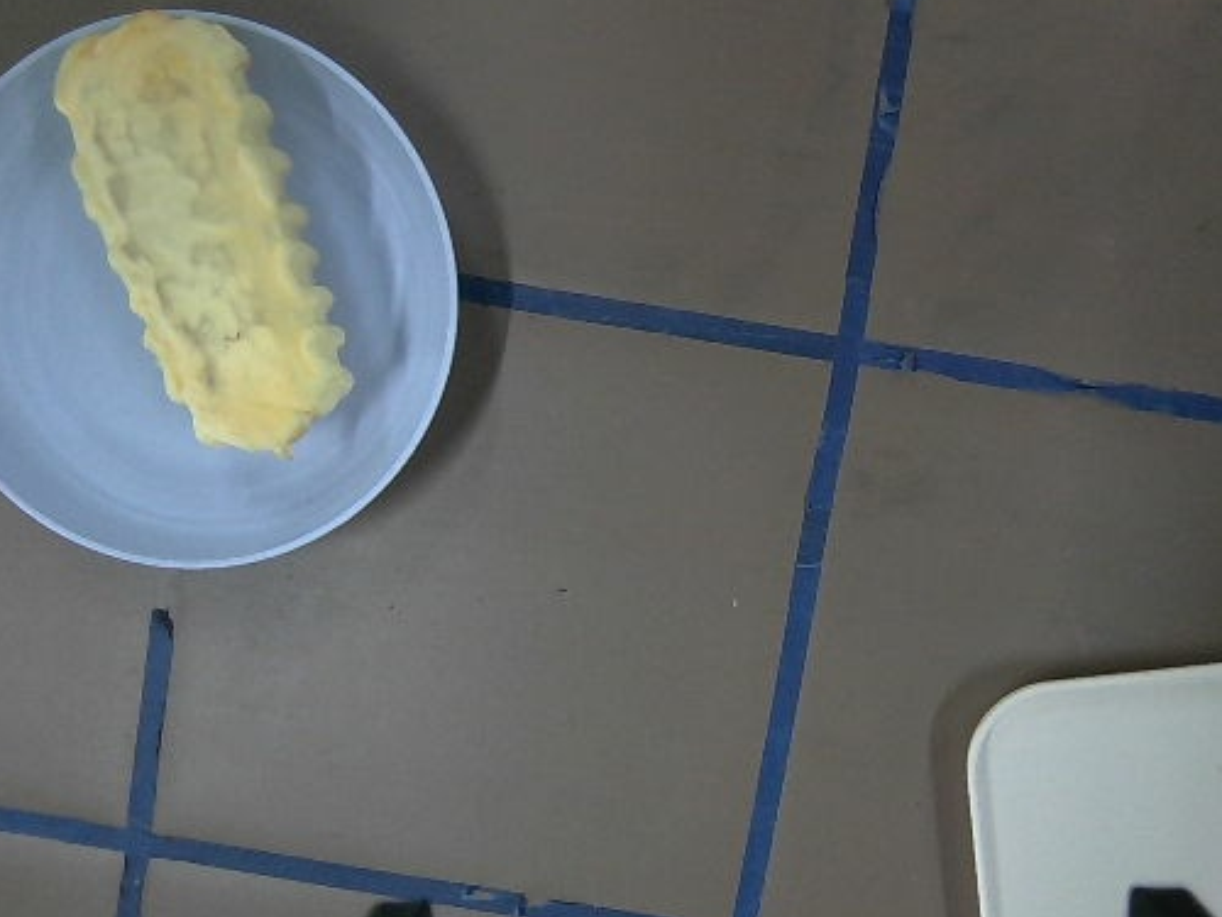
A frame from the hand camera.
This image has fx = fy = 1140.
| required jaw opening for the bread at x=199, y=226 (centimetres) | 6.6 |
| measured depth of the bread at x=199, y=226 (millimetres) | 386 |
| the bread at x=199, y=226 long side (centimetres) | 15.5 |
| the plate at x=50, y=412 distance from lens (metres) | 0.434 |
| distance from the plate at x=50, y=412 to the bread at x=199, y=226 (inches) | 4.3 |
